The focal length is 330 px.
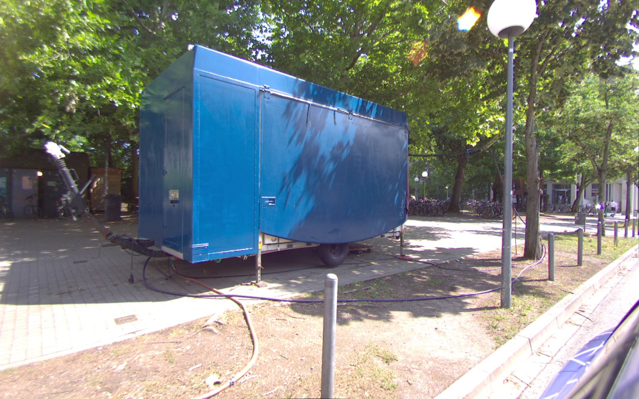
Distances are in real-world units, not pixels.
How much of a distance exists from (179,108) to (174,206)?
126 cm

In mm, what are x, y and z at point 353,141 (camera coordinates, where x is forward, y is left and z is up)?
(5850, -674, 919)

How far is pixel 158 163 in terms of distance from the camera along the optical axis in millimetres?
4942

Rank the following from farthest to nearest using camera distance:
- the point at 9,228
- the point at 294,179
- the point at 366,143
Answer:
the point at 9,228 → the point at 366,143 → the point at 294,179

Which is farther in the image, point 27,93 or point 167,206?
point 27,93

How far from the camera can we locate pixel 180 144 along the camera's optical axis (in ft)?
14.0

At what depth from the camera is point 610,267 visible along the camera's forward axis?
6831 millimetres

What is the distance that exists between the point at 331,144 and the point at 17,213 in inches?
663

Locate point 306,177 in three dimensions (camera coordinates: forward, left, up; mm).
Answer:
(5157, 135, 268)

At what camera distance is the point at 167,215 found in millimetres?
4672

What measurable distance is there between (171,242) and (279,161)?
6.27ft

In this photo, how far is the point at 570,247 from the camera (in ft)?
30.3

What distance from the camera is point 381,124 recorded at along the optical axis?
6.40m

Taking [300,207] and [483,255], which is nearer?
[300,207]

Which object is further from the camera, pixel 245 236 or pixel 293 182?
pixel 293 182

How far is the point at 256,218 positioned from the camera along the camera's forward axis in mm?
4567

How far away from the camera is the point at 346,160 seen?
5756mm

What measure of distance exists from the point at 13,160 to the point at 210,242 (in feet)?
54.4

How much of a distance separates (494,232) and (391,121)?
843cm

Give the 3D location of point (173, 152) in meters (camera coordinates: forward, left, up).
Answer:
(4.51, 1.93, 0.57)

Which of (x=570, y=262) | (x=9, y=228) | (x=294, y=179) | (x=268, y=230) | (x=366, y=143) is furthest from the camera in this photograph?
(x=9, y=228)

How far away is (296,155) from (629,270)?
25.7 ft

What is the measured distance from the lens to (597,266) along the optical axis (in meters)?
6.91
